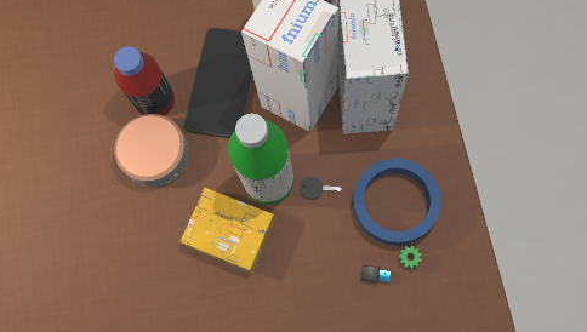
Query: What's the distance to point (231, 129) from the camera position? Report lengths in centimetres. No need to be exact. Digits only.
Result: 80
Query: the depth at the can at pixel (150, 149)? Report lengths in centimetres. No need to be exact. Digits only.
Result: 77
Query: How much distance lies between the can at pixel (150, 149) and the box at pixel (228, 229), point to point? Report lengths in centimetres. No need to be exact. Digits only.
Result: 14
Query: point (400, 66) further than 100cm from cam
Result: no
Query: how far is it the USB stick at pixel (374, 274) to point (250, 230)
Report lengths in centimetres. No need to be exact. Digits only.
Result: 15
